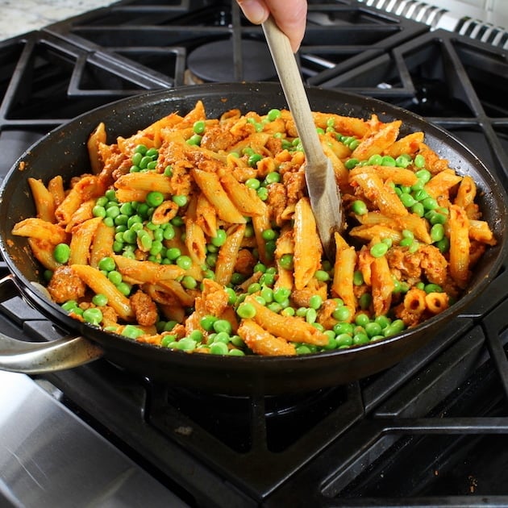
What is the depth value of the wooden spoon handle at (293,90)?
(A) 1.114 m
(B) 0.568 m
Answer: (B)
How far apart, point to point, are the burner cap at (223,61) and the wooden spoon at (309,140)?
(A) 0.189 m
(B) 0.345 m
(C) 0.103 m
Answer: (B)
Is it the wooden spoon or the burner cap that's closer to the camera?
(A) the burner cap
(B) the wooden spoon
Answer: (B)
